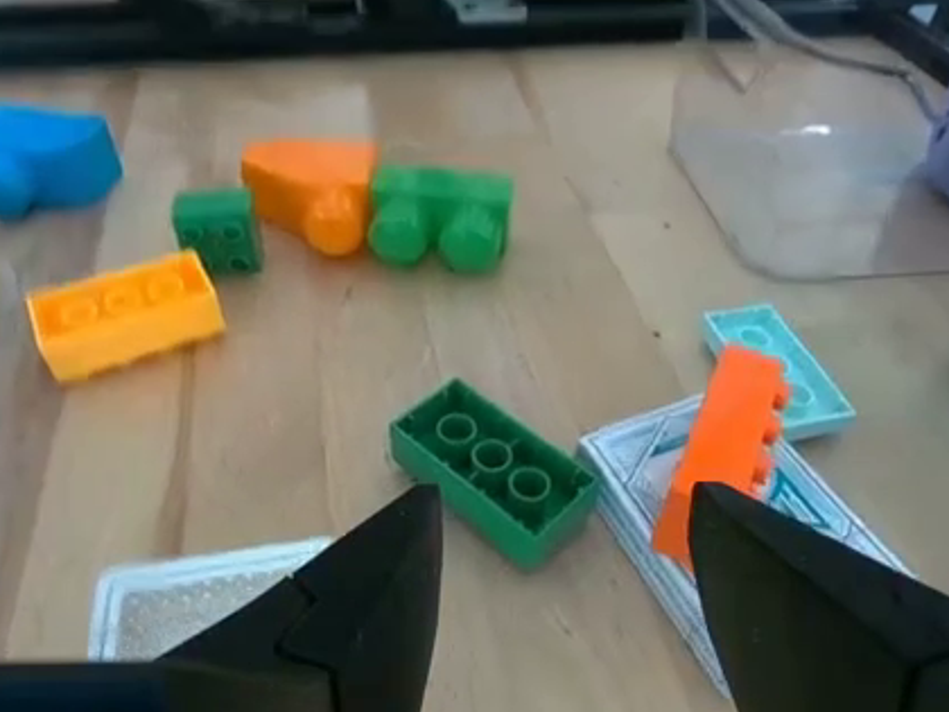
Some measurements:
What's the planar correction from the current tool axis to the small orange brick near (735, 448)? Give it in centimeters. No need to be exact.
Right 6 cm; down 3 cm.
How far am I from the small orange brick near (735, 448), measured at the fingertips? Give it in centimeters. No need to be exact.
11 cm.
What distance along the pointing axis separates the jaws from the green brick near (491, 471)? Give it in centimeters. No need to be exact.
11 cm.
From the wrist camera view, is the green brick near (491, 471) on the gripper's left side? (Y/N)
Y.
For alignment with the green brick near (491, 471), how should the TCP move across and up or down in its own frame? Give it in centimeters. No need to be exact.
Left 1 cm; down 5 cm.
